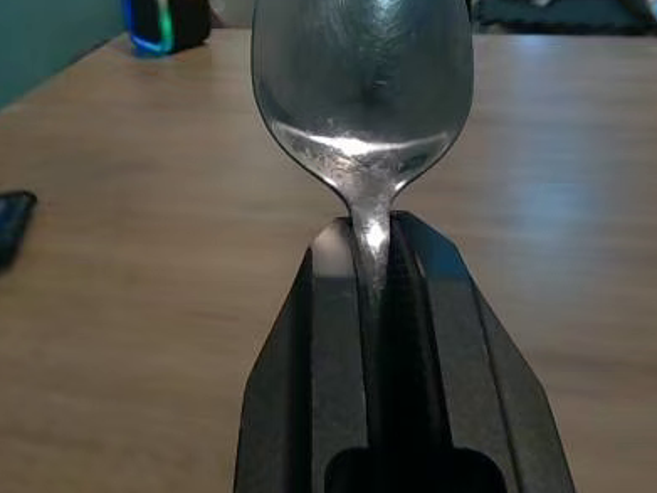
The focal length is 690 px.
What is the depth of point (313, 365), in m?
0.071
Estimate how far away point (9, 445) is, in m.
0.255
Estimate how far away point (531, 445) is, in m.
0.066
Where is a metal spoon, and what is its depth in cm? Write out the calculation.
Location: (360, 32)
Opposite edges: (262, 116), (466, 116)
Apparent size = 466 − 262 = 204 px
Actual size ≈ 3.9 cm
Depth = focal length × actual size / apparent size = 690 × 3.9 / 204 = 13.2 cm
